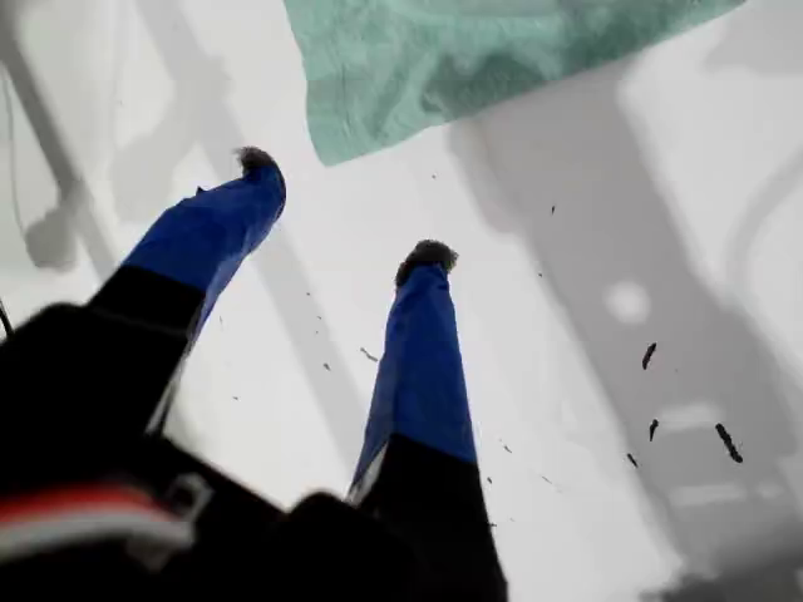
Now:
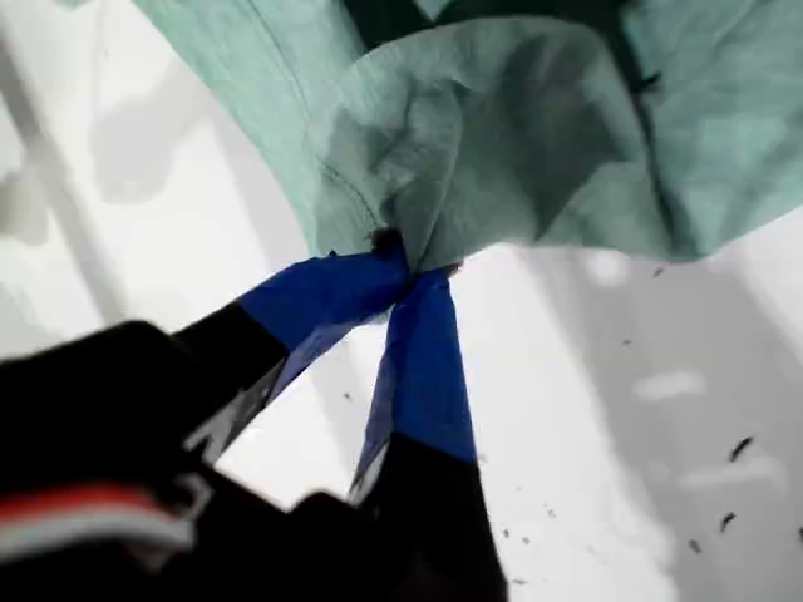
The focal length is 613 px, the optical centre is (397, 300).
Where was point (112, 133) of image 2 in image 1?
[128, 161]
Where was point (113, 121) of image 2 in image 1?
[129, 150]
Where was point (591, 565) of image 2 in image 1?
[550, 496]
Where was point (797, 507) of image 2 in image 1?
[706, 401]
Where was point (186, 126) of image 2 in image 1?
[186, 144]
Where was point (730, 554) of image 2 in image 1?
[662, 461]
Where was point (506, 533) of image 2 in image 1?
hidden
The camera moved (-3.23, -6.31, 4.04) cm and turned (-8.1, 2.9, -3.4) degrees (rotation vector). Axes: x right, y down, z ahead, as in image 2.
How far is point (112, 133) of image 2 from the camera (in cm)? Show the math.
Same point in image 1: (128, 161)
Lens distortion: small
Corrected for the turn = (128, 161) rotated by (8.1, -2.9, 3.4) degrees = (89, 43)
Disparity in y = 43 - 133 = -90 px
Pixels from centre = 43 - 300 = -257 px
Depth = (focal length * move down - pixels from centre * move ahead) / disparity = (613 * (-6.31) - (-257) * 4.04) / (-90) = (-3868.03 - (-1038.28)) / (-90) = -2829.75 / (-90) = 31.4 cm
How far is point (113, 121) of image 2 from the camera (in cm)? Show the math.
Same point in image 1: (129, 150)
Lens distortion: small
Corrected for the turn = (129, 150) rotated by (8.1, -2.9, 3.4) degrees = (90, 31)
Disparity in y = 31 - 121 = -90 px
Pixels from centre = 31 - 300 = -269 px
Depth = (focal length * move down - pixels from centre * move ahead) / disparity = (613 * (-6.31) - (-269) * 4.04) / (-90) = (-3868.03 - (-1086.76)) / (-90) = -2781.27 / (-90) = 30.9 cm
